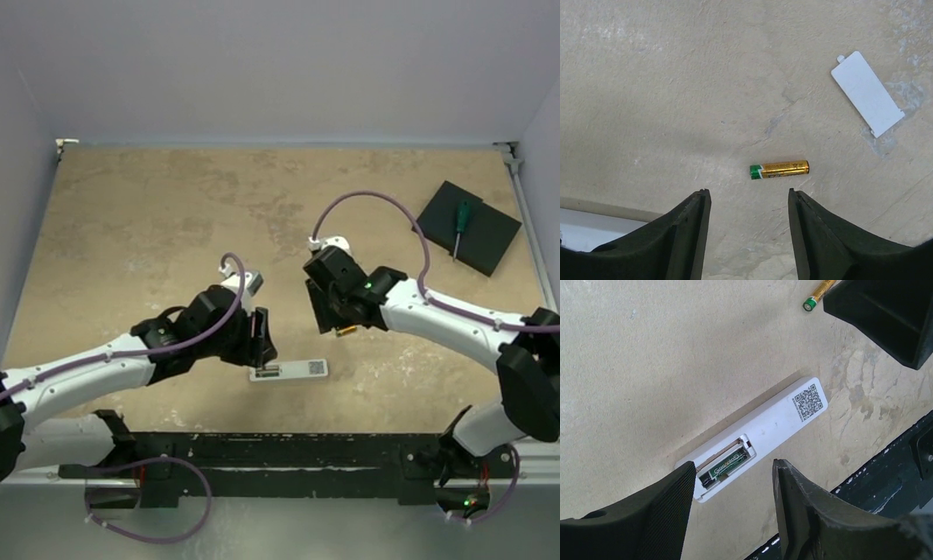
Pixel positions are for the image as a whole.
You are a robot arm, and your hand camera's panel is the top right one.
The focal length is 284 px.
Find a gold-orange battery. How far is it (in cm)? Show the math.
Location: (779, 169)
Edges: (749, 172), (809, 167)
Span in pixels = √((809 − 749)² + (172 − 167)²) = 60 px
Actual span ≈ 4.3 cm
Distance from the camera = focal length × actual span / span in pixels = 284 × 4.3 / 60 = 20.4 cm
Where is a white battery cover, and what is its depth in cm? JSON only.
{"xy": [868, 94], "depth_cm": 19.9}
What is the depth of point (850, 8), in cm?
18.7
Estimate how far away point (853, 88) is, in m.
0.198
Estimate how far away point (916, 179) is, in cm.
22.3
